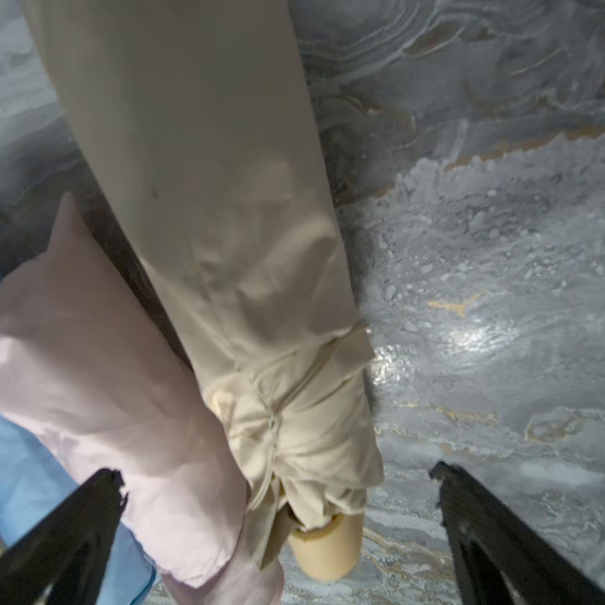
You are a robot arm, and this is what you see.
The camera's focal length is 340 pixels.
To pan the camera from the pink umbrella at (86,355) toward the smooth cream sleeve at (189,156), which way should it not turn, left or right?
left
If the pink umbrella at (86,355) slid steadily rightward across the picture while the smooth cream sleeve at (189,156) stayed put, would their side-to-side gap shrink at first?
yes
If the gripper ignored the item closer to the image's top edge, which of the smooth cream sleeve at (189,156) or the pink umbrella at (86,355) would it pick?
the pink umbrella
